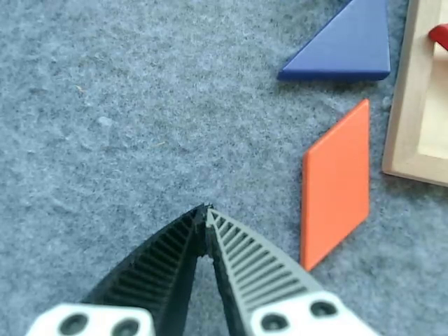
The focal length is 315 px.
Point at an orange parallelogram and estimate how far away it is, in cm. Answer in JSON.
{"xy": [336, 185], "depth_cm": 12.7}
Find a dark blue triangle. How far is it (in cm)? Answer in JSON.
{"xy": [350, 45], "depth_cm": 13.1}
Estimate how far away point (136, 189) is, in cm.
13.5
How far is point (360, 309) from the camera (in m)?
0.131
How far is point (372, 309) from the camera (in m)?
0.131
